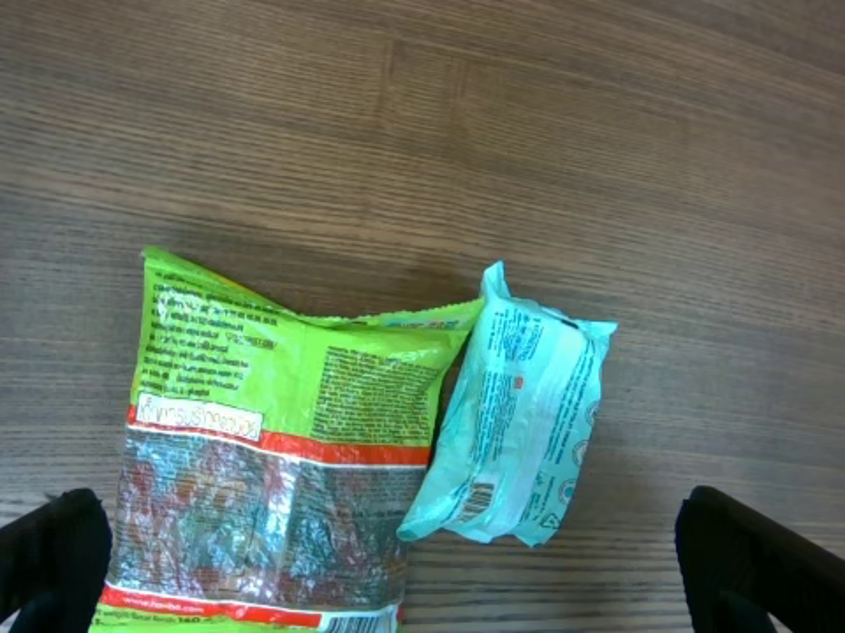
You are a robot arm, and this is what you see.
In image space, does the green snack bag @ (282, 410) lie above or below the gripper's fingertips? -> above
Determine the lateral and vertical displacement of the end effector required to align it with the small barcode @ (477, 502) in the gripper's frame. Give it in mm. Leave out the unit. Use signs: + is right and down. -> 35, 107
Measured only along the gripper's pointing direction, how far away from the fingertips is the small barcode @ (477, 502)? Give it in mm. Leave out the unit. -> 115
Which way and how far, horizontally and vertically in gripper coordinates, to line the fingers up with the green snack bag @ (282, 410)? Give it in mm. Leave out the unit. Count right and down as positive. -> -45, 62
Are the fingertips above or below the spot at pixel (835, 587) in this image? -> above
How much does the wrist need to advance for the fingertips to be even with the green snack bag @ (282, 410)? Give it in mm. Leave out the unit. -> 119
